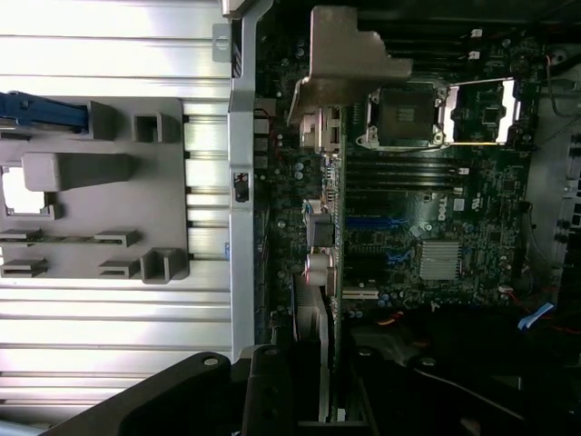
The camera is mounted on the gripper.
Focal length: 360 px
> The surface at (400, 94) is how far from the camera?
roughly 372 millimeters
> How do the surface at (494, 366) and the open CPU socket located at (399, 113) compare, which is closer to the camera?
the surface at (494, 366)
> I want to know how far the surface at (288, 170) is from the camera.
roughly 388 millimeters
